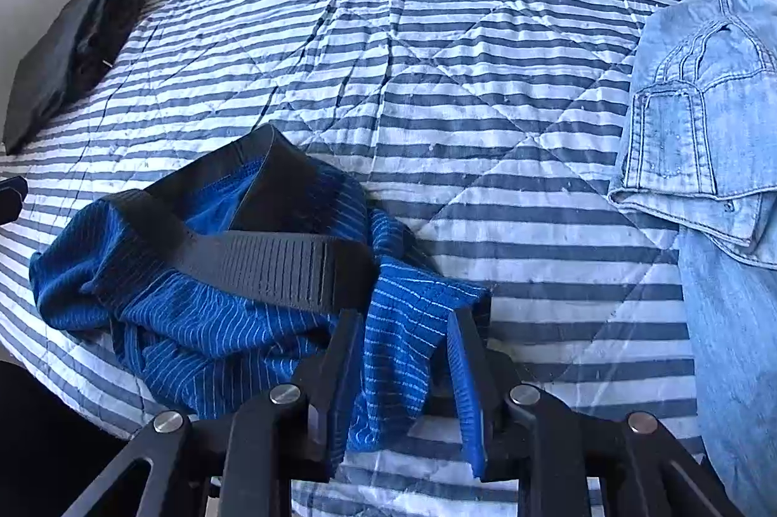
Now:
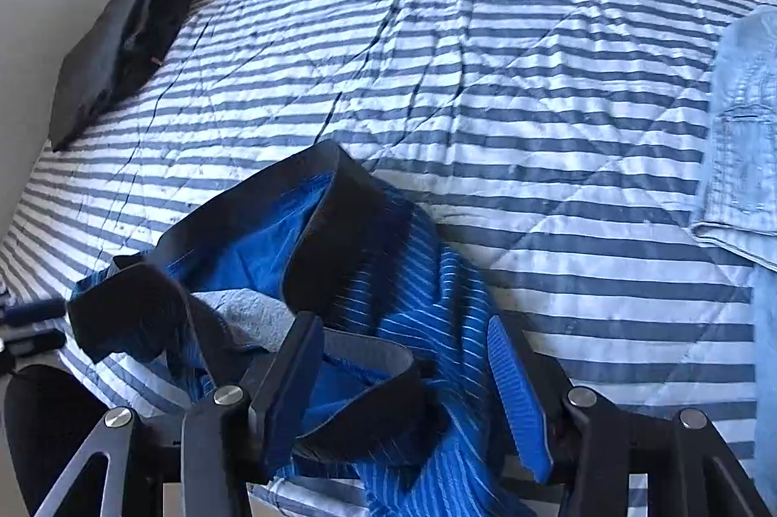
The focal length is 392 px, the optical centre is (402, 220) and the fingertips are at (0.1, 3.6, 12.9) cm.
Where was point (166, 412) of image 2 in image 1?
[113, 396]
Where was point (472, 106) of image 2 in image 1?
[396, 93]
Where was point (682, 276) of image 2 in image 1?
[603, 239]
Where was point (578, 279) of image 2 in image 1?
[497, 244]
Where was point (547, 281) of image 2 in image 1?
[467, 248]
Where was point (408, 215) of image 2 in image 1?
[336, 193]
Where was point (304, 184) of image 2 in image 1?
[240, 169]
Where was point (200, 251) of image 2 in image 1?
[144, 236]
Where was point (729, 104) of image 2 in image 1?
[648, 82]
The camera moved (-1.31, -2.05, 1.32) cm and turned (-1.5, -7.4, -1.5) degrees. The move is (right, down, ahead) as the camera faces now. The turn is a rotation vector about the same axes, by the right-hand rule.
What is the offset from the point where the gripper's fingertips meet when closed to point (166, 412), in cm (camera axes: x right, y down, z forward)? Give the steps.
Match in image 1: (113, 396)
Lens distortion: large, but it has little effect on this depth
With the camera's turn undone = (113, 396) rotated by (1.5, 7.4, 1.5) degrees = (183, 364)
Shift in y = 364 − 412 = -48 px
Pixels from centre = 364 − 220 = 144 px
Depth = (focal length × move down − pixels from centre × move ahead) ÷ shift = (392 × (-2.05) − 144 × 1.32) ÷ (-48) = (-803.6 − 190.08) ÷ (-48) = -993.68 ÷ (-48) = 20.7 cm
Right of the camera ≈ -16.1 cm
Down from the camera ≈ 13.0 cm
From the fingertips = (right, down, depth) − fingertips = (-16.1, 13.0, 20.7) − (0.1, 3.6, 12.9) = (-16.2, 9.4, 7.8) cm
Is that point where the fingertips would close? no
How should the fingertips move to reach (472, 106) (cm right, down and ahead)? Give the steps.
Match in image 1: (396, 93)
Lens distortion: small
With the camera's turn undone = (396, 93) rotated by (1.5, 7.4, 1.5) degrees = (451, 81)
Shift in y = 81 − 106 = -25 px
Pixels from centre = 81 − 220 = -139 px
Depth = (focal length × move down − pixels from centre × move ahead) ÷ shift = (392 × (-2.05) − (-139) × 1.32) ÷ (-25) = (-803.6 − (-183.48)) ÷ (-25) = -620.12 ÷ (-25) = 24.8 cm
Right of the camera ≈ 4.6 cm
Down from the camera ≈ -7.5 cm
From the fingertips = (right, down, depth) − fingertips = (4.6, -7.5, 24.8) − (0.1, 3.6, 12.9) = (4.5, -11.1, 11.9) cm
Is that point where the fingertips would close? no
